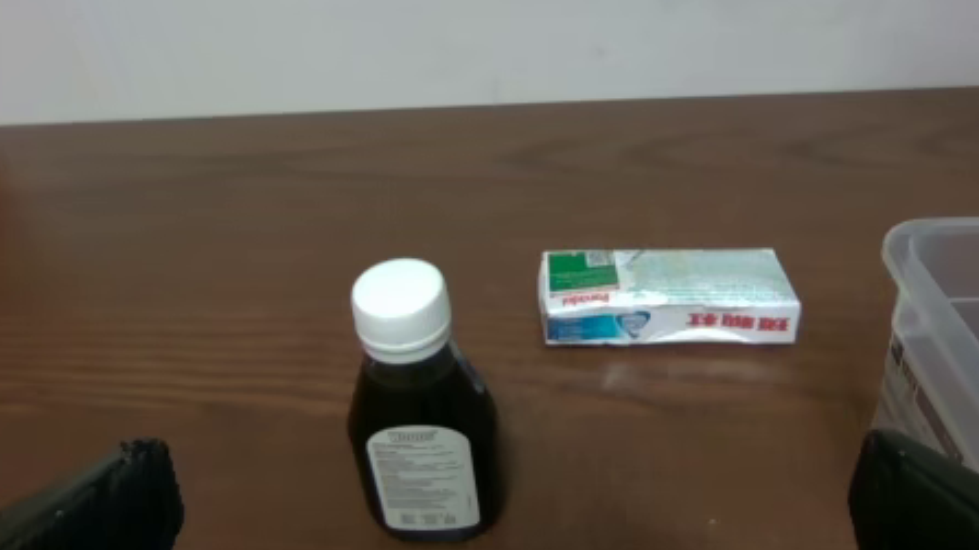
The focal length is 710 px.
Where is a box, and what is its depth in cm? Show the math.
Position in the image: (627, 296)
Endpoints: (539, 296), (796, 296)
Size in the image = 796 - 539 = 257 px
Physical size: about 12.0 cm
Depth = focal length * physical size / size in the image = 710 * 12.0 / 257 = 33.2 cm
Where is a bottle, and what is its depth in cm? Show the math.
Position in the image: (421, 421)
Endpoints: (351, 406), (488, 394)
Size in the image = sqrt((488 - 351)^2 + (406 - 394)^2) = 138 px
Physical size: about 4.7 cm
Depth = focal length * physical size / size in the image = 710 * 4.7 / 138 = 24.2 cm
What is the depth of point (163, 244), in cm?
46.4
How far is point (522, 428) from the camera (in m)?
0.313
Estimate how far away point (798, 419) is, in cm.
30.5
